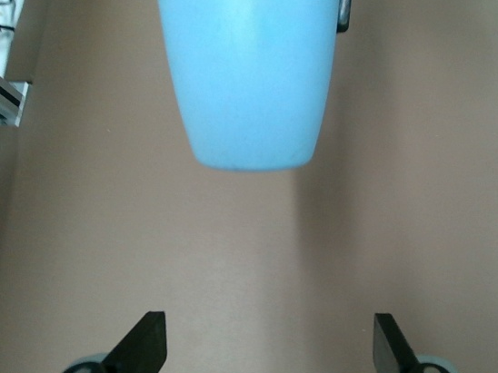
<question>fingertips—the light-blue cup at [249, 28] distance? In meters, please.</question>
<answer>0.130 meters</answer>
